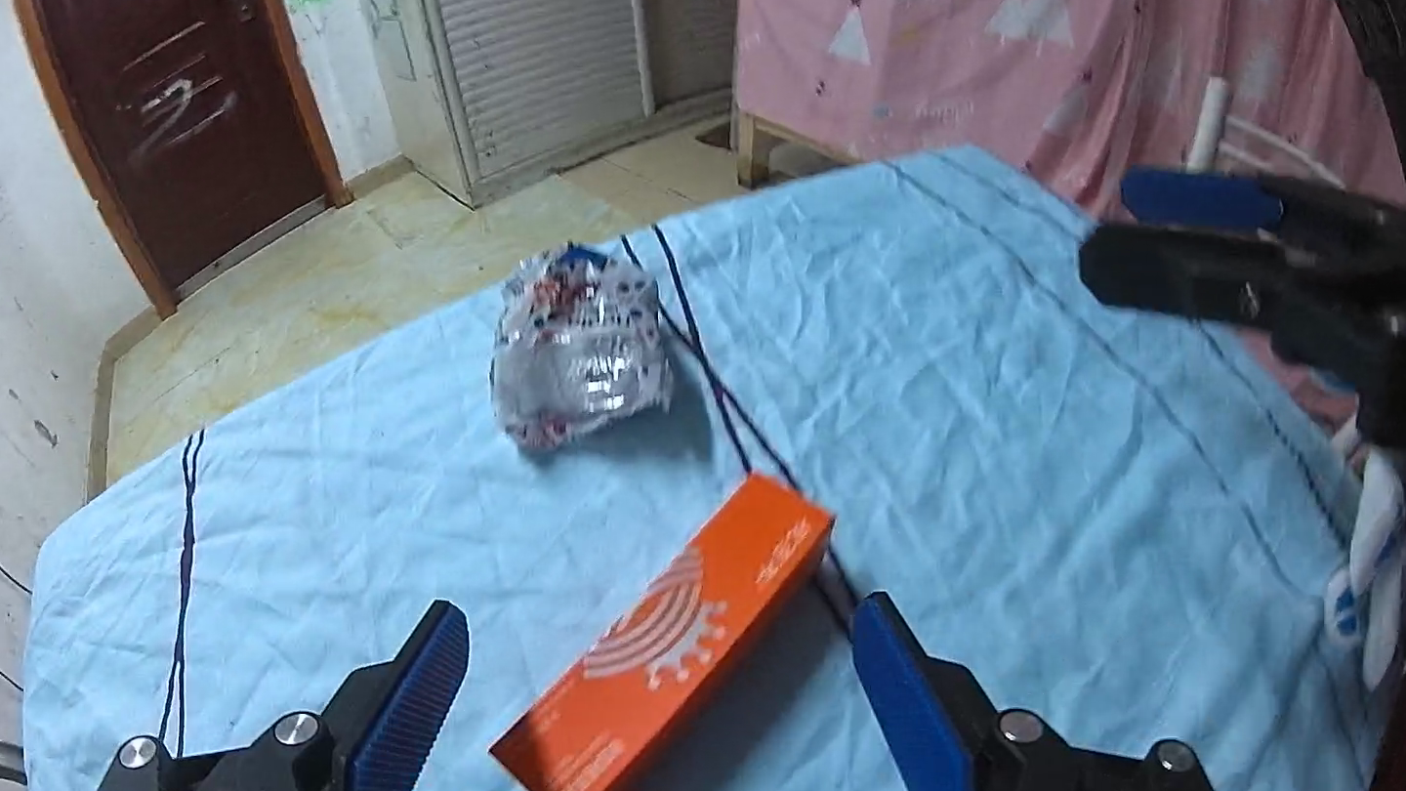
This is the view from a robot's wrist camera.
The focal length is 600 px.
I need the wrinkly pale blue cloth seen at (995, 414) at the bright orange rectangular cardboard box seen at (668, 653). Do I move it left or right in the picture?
left
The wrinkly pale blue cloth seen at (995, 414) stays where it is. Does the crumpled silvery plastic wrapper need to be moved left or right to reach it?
right
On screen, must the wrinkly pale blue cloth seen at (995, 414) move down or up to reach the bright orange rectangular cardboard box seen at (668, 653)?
down
